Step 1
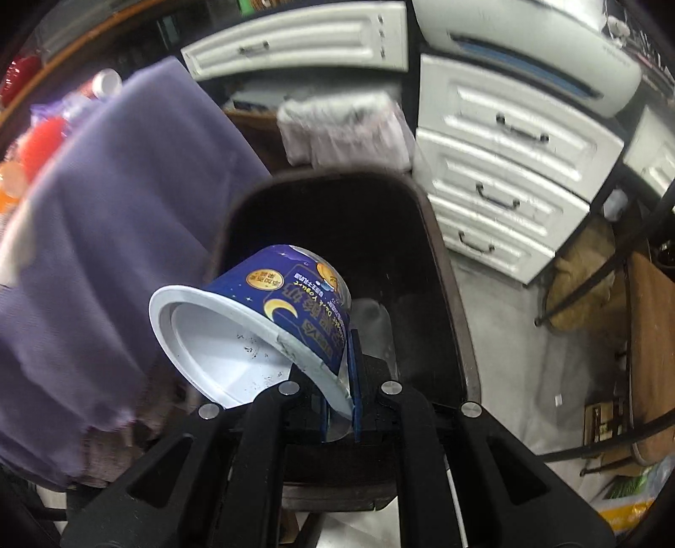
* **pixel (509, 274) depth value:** 26 in
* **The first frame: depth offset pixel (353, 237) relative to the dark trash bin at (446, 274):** 6 in
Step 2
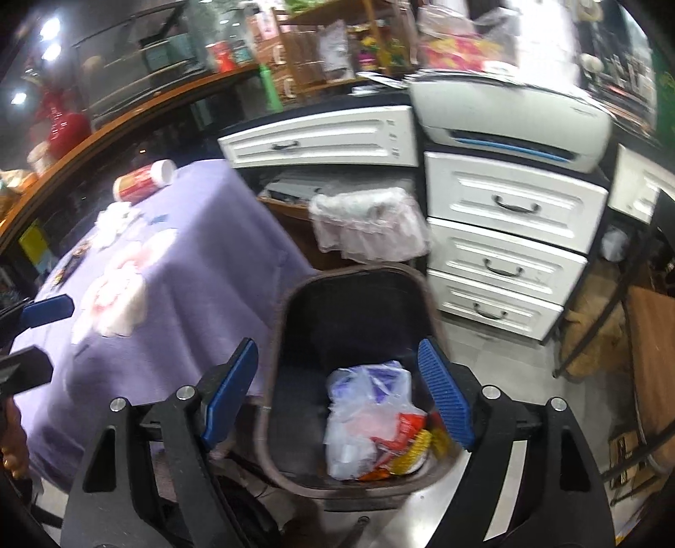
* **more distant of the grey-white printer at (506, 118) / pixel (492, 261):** Pixel (492, 261)
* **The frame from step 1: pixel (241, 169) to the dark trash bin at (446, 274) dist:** 11 in
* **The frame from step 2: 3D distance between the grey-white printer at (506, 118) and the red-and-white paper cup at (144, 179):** 29 in
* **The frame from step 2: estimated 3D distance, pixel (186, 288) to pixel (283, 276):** 9 in
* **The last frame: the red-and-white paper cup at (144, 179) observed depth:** 17 in
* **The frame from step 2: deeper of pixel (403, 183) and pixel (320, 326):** Pixel (403, 183)
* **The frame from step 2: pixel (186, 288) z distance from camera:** 9 in
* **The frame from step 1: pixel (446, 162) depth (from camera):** 20 in
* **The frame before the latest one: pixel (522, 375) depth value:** 23 in
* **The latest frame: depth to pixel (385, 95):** 19 in
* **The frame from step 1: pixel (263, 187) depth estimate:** 11 in
